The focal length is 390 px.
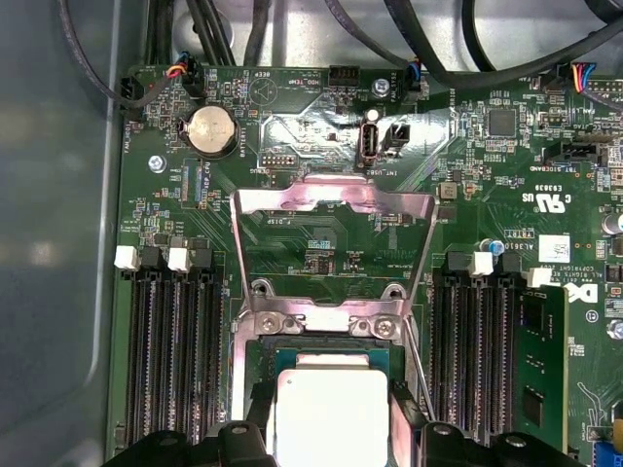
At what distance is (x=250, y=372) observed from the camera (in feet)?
0.52

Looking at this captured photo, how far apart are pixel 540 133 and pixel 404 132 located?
0.198 ft

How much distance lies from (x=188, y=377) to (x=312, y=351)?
5.4 centimetres

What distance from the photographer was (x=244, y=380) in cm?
15.9

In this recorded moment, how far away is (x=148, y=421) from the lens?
159 millimetres

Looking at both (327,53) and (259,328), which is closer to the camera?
(259,328)

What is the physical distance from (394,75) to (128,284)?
0.14 m

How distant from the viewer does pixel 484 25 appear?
17.8 cm

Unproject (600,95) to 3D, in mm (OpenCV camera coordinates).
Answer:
(114, -56, 150)

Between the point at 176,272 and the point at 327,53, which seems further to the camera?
the point at 327,53

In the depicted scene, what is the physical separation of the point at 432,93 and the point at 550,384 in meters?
0.12

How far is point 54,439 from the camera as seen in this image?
0.13m

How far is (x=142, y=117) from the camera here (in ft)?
0.55

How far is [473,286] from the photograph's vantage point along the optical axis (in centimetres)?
15.3

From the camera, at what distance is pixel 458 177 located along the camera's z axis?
16.1cm

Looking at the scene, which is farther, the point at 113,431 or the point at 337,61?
the point at 337,61

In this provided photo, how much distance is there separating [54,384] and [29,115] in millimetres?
89

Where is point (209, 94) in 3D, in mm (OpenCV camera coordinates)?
(-43, -62, 167)

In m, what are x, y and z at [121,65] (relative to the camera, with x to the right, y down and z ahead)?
(-0.081, -0.074, 0.165)

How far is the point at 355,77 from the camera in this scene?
0.16 m

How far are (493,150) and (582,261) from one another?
0.195ft
